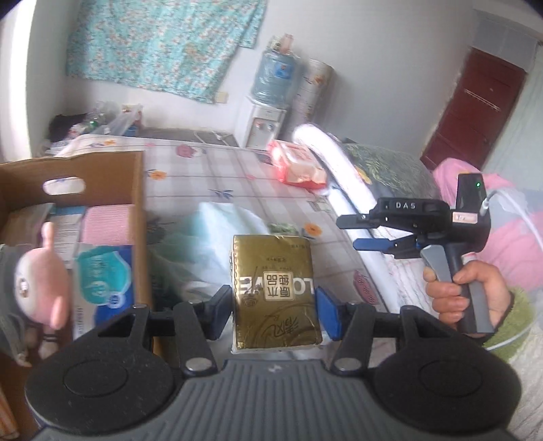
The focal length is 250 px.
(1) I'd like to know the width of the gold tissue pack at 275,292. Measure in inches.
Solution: That'd be about 1.8 inches.
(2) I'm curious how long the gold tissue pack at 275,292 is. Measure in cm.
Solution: That's around 6.5 centimeters.
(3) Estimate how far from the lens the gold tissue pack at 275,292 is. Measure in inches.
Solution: Approximately 5.4 inches.
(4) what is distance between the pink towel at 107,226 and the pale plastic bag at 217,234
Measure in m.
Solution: ~0.188 meters
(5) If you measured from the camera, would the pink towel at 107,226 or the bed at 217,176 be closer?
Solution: The pink towel, I think.
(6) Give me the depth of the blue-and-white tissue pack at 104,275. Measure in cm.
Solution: About 23.9 centimeters.
